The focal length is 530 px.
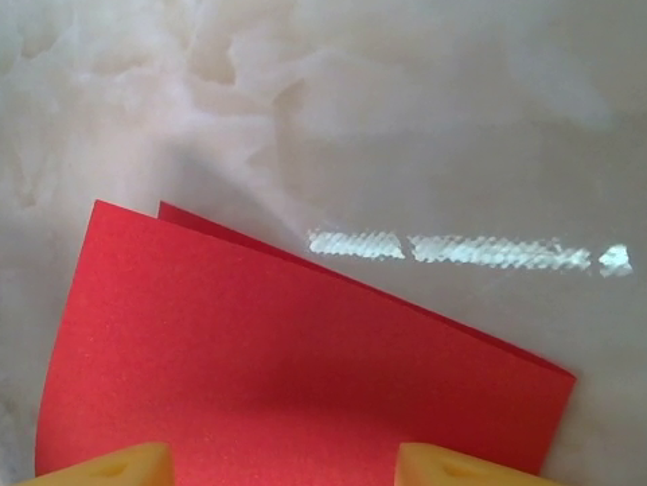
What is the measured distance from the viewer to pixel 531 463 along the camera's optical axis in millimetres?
83

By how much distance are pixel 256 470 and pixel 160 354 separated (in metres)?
0.03

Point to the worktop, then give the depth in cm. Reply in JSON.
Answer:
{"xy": [458, 249], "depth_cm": 8.9}

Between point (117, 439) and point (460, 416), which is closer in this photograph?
point (460, 416)

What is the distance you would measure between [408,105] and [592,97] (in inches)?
1.08

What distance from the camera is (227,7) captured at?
111 millimetres

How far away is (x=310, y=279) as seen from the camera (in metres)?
0.10

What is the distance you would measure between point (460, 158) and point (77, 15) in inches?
4.38

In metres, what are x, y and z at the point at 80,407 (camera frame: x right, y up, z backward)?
(-0.064, -0.043, -0.132)

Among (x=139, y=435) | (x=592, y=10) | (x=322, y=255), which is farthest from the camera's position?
(x=139, y=435)

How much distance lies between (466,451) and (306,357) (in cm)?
3.3

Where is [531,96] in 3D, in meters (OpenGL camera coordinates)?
(0.031, 0.022, -0.082)

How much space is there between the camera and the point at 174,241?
11.5 centimetres

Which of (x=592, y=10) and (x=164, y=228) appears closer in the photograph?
(x=592, y=10)

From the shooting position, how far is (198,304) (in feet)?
0.37

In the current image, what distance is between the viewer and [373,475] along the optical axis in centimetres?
9.7

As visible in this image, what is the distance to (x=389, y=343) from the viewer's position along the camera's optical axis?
9.4 centimetres

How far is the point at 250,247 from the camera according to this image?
0.366 feet
